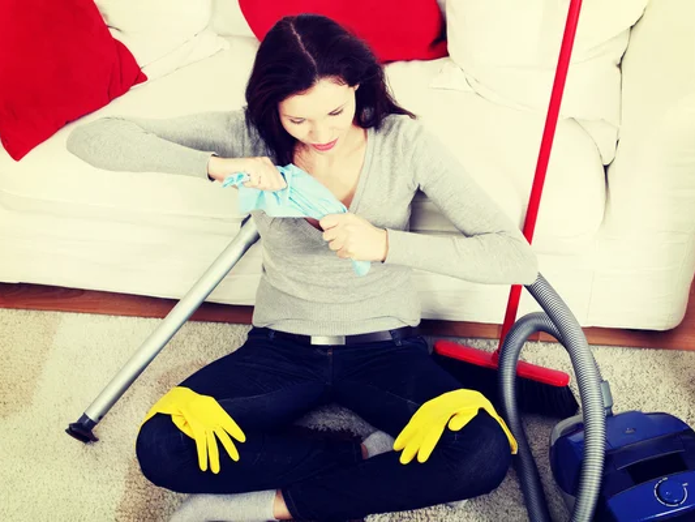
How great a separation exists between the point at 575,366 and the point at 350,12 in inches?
36.6

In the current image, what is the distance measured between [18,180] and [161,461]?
0.69 metres

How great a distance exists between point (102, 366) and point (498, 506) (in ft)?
3.04

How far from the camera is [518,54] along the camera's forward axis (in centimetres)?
159

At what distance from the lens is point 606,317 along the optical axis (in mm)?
1695

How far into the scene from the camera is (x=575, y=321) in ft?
4.29

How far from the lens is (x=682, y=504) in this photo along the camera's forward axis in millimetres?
1215

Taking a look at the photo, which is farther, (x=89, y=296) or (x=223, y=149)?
(x=89, y=296)

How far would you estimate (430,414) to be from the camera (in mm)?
1280

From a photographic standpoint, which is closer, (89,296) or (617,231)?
(617,231)

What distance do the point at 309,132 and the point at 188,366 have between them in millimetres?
773

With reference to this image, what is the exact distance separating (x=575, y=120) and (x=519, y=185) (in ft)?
0.80

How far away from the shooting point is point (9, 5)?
60.9 inches

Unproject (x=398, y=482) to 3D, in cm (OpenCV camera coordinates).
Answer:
(9, 38, 129)

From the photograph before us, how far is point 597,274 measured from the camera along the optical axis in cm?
161

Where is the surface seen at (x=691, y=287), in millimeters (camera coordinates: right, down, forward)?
(855, 66, 1855)

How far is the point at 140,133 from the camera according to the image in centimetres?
132

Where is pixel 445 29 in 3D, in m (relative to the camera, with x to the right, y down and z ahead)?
(0.24, -0.56, 1.80)

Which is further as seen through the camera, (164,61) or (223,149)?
(164,61)

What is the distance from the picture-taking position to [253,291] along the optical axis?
1.76m

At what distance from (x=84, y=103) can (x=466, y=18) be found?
0.85 m
